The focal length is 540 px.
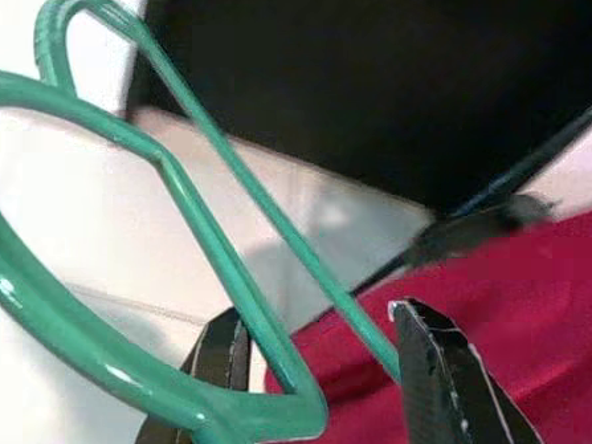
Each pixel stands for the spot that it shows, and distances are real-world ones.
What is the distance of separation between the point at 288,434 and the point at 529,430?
3.5 cm

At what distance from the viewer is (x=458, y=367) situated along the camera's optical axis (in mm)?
83

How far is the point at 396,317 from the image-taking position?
4.23 inches

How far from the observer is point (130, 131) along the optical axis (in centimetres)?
11.5

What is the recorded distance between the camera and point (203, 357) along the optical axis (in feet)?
0.293

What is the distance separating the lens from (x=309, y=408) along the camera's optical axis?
92mm

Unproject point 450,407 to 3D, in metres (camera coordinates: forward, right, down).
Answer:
(0.077, 0.023, 0.027)

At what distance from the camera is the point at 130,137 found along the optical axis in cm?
11.5

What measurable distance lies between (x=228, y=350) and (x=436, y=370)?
34mm

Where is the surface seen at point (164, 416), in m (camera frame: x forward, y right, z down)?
(0.066, -0.016, 0.024)

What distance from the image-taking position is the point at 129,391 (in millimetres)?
63

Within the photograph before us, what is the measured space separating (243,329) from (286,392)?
0.015 meters

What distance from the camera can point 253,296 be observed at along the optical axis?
0.106 m

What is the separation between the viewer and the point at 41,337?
0.204ft

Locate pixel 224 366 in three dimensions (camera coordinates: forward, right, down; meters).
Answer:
(0.086, -0.012, 0.023)
